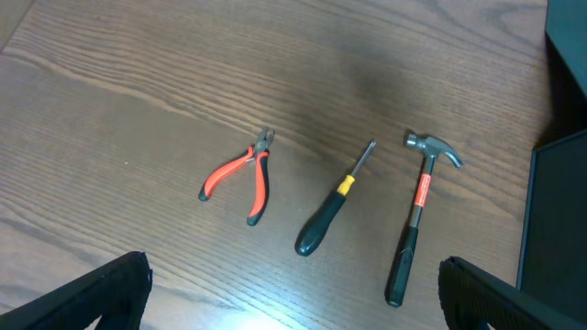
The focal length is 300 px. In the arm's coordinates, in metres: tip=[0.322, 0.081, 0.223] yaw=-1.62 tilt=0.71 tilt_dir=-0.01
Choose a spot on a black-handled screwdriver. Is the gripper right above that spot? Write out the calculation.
Black-handled screwdriver: pixel (313, 233)
Spot straight below the gripper: (300, 251)
Gap right in the picture ≈ 0.013 m
Gap up in the picture ≈ 0.019 m
Picture right, in the arm's axes = (cos(yaw), sin(yaw)) = (cos(-1.62), sin(-1.62)) = (-0.049, -0.999)
Picture up, in the arm's axes = (-sin(yaw), cos(yaw)) = (0.999, -0.049)
Move = gap right × picture right + gap up × picture up = 0.013 × (-0.049, -0.999) + 0.019 × (0.999, -0.049) = (0.018, -0.014) m
Target = tip + move = (0.322, 0.081) + (0.018, -0.014) = (0.340, 0.067) m
Length of the move = √(0.018² + (-0.014)²) = 0.023 m
Lined up (within 0.02 m)? 0.023 ≥ 0.02, so no
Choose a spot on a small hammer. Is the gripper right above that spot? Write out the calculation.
Small hammer: pixel (433, 147)
Spot straight below the gripper: (300, 251)
Gap right in the picture ≈ 0.148 m
Gap up in the picture ≈ 0.113 m
Picture right, in the arm's axes = (cos(yaw), sin(yaw)) = (cos(-1.62), sin(-1.62)) = (-0.049, -0.999)
Picture up, in the arm's axes = (-sin(yaw), cos(yaw)) = (0.999, -0.049)
Move = gap right × picture right + gap up × picture up = 0.148 × (-0.049, -0.999) + 0.113 × (0.999, -0.049) = (0.106, -0.153) m
Target = tip + move = (0.322, 0.081) + (0.106, -0.153) = (0.428, -0.072) m
Length of the move = √(0.106² + (-0.153)²) = 0.186 m
Lined up (within 0.02 m)? 0.186 ≥ 0.02, so no
